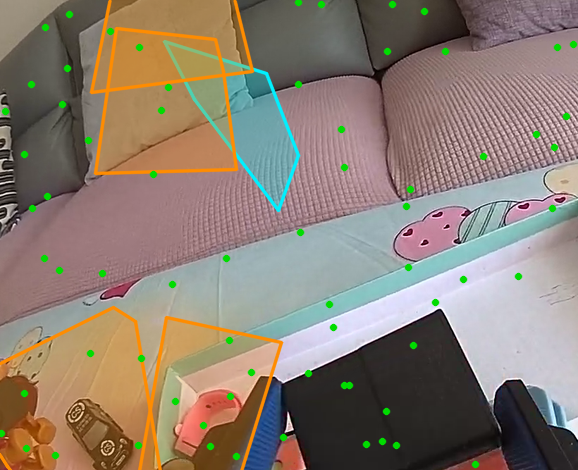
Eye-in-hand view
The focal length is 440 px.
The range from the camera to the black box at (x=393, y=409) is 9.8 cm.
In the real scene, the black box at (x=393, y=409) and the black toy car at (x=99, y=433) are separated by 24.4 cm, point to point.
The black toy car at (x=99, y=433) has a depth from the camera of 25.8 cm.
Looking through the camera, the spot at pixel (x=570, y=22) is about 57.6 cm away.
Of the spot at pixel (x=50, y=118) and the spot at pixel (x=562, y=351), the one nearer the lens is the spot at pixel (x=562, y=351).
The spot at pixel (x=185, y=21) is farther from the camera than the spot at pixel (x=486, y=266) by 55.8 cm.
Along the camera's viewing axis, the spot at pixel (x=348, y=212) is 43.1 cm out.
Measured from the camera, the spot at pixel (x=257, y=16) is 86.0 cm away.
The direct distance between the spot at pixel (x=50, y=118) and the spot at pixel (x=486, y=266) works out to 120.4 cm.
